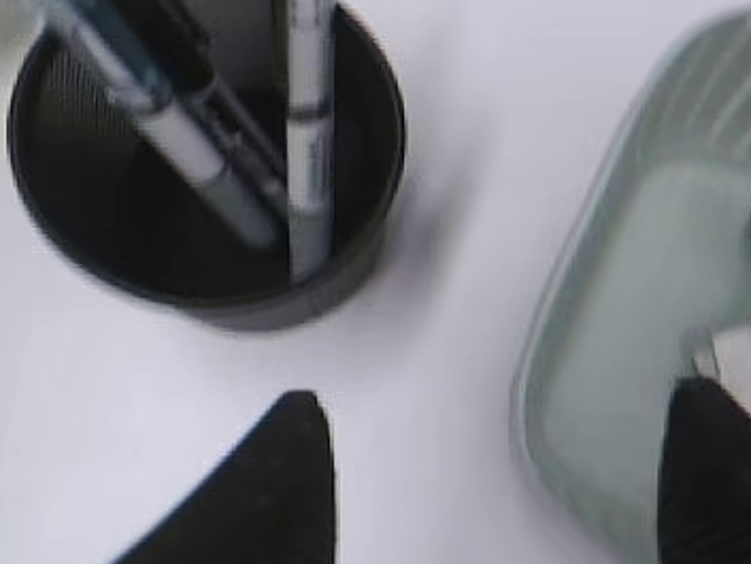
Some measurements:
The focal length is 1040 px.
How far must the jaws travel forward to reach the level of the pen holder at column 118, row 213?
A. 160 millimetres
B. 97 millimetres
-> A
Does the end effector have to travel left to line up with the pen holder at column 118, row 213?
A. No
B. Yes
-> B
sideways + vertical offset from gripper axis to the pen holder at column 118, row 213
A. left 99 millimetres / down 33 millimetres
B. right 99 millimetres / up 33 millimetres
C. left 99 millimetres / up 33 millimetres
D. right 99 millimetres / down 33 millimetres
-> A
